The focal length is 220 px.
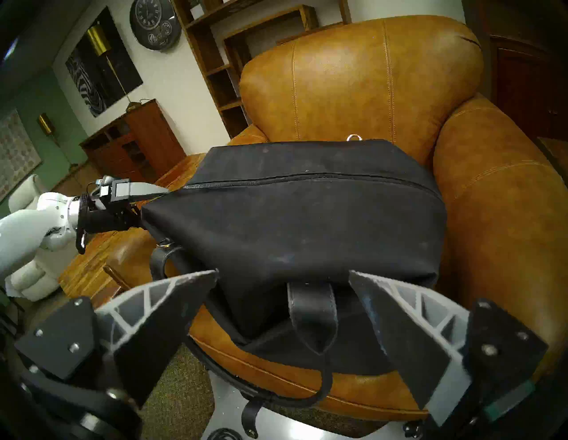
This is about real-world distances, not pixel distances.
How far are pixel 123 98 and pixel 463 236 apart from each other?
336.6 centimetres

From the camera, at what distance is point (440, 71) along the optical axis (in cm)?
47.6

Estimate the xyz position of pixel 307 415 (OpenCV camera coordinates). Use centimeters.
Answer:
(8.6, 64.5, 59.4)

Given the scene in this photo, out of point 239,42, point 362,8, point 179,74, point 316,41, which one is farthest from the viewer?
point 179,74

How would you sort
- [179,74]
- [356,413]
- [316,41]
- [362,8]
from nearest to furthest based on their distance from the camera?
[356,413] < [316,41] < [362,8] < [179,74]

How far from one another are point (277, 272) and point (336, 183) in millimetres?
96

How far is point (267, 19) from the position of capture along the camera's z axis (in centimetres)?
113.4

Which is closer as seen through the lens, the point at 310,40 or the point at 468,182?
the point at 468,182

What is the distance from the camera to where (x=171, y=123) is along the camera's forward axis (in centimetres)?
237.0

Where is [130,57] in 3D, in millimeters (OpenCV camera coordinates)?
(-1609, -1687, 1901)

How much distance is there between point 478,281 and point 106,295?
0.99 metres

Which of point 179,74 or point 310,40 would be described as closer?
point 310,40

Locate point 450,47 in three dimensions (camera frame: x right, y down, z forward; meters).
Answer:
(0.455, -0.451, 0.446)

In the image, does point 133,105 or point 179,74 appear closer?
point 179,74

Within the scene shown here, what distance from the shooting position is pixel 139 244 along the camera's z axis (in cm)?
48.0

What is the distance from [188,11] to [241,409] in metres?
2.32

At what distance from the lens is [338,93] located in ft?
1.95

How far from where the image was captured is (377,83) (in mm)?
542

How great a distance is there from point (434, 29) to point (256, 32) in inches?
54.05

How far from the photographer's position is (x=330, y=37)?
590 millimetres

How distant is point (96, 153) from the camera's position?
2673 millimetres

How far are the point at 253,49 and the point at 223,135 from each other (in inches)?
35.87

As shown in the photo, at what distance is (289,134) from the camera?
706 millimetres
